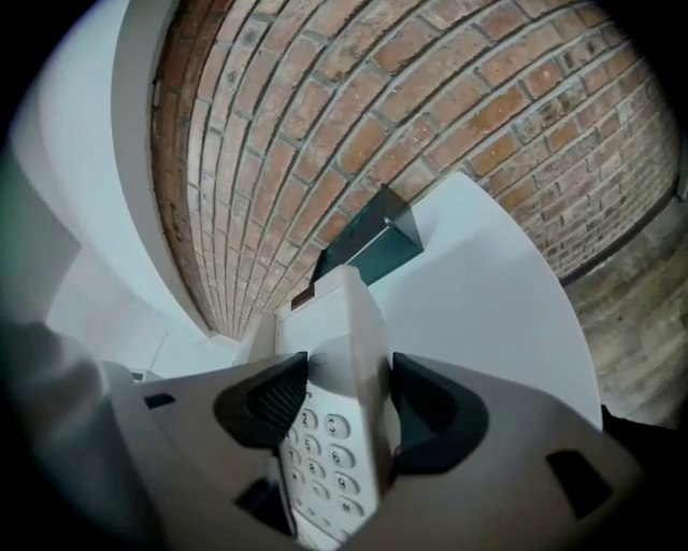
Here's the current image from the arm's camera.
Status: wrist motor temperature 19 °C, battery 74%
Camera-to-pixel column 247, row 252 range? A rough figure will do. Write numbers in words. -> twenty inches
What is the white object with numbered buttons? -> A telephone handset
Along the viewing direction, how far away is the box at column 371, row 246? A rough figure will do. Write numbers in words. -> nine inches
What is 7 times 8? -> 56
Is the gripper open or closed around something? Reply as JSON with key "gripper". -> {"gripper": "closed around something"}
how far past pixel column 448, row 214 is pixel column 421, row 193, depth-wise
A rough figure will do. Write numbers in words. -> three inches
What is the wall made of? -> Brick
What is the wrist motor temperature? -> 19 °C
